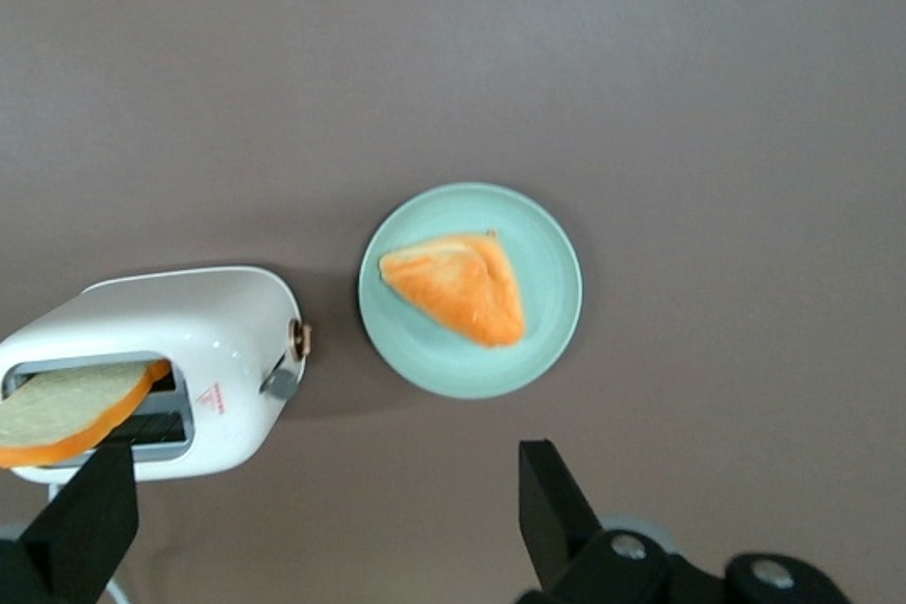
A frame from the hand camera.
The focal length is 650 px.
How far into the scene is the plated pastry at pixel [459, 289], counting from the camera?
22 in.
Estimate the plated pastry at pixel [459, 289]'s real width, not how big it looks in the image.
4 in.
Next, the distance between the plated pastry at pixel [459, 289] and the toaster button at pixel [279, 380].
7 in.
